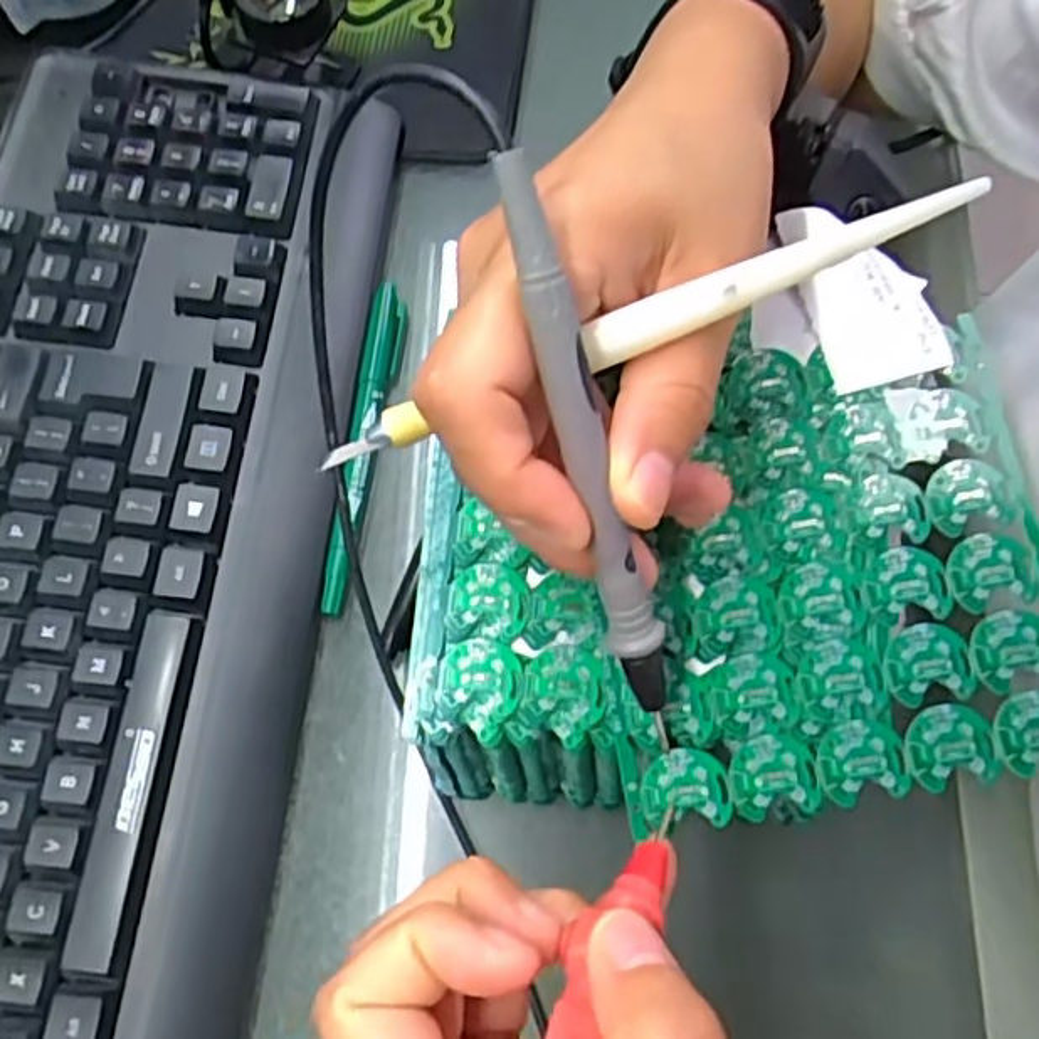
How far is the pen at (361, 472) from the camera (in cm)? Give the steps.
Edge pixels: (397, 288), (325, 616)
True size across the view ≈ 13.2 cm
Size in the image = √((397 - 325)² + (616 - 288)²) = 336 px
Focal length ≈ 950 px
Depth = focal length × true size / size in the image = 950 × 13.2 / 336 = 37.3 cm
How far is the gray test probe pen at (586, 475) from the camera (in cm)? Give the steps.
Edge pixels: (504, 150), (665, 746)
True size across the view ≈ 13.4 cm
Size in the image = √((665 - 504)² + (746 - 150)²) = 617 px
Depth = focal length × true size / size in the image = 950 × 13.4 / 617 = 20.6 cm
